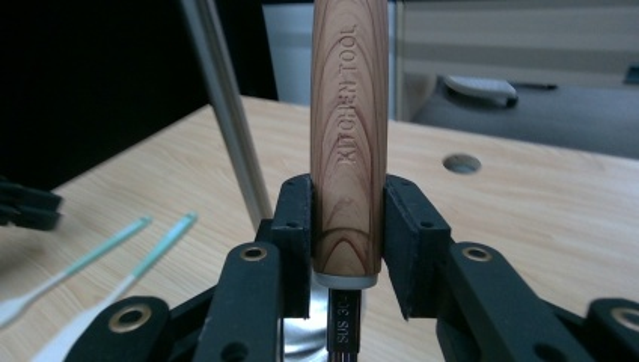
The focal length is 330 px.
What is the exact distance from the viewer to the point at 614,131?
4.508 ft

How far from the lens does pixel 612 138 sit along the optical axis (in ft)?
4.41

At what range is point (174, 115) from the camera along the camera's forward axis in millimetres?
1584

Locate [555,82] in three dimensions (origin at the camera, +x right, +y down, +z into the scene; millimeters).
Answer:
(845, -355, 1155)

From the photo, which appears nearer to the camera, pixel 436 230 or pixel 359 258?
pixel 436 230

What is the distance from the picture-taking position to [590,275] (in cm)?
29.2

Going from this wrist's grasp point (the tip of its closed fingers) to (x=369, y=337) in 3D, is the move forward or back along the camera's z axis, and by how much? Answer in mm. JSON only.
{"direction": "forward", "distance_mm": 162}

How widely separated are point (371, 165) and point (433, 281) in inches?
1.38

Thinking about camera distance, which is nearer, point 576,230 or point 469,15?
point 576,230

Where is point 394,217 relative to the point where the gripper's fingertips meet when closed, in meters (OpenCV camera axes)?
(0.011, 0.001, -0.025)

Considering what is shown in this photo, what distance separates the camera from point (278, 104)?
0.69 metres

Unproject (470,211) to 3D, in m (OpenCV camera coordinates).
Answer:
(0.174, 0.034, 0.372)

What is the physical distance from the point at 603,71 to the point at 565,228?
1076 millimetres

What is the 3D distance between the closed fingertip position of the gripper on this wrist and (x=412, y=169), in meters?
0.36

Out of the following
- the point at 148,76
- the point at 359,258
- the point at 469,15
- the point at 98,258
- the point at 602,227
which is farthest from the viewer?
the point at 148,76

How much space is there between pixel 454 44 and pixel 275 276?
1.45 m

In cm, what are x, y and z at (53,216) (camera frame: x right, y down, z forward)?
(-31.3, 4.1, 38.4)

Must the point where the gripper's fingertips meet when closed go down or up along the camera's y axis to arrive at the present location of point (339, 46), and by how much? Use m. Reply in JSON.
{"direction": "up", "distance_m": 0.046}

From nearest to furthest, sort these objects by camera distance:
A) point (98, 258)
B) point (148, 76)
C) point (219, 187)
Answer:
point (98, 258) → point (219, 187) → point (148, 76)

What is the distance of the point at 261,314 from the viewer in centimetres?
5.4

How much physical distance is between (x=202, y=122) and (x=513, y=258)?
58.5 cm

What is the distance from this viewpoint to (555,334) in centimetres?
4.9

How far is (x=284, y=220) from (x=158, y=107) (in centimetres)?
164.0

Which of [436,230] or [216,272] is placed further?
[216,272]

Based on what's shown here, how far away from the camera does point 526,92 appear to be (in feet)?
5.78

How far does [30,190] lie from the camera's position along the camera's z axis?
1.323 ft

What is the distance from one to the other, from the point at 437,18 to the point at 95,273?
136.8 cm
